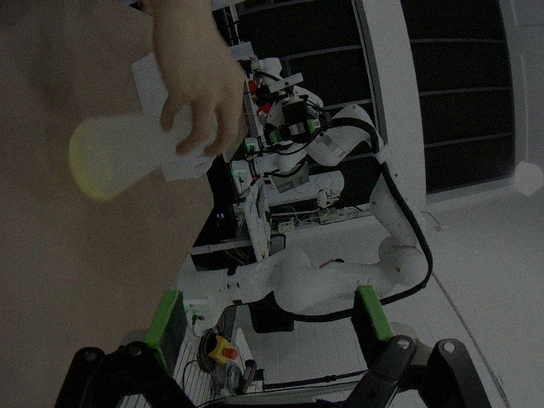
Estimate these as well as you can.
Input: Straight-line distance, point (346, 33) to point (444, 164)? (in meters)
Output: approx. 2.65 metres
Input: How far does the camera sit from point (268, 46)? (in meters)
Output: approx. 4.02 metres
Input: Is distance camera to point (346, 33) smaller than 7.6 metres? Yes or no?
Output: yes
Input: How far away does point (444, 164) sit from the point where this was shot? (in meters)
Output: approx. 4.55 metres
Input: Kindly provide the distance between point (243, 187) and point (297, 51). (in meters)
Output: approx. 3.00 metres
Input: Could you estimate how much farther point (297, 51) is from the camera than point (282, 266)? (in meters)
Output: approx. 3.19 metres
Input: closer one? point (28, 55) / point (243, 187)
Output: point (28, 55)
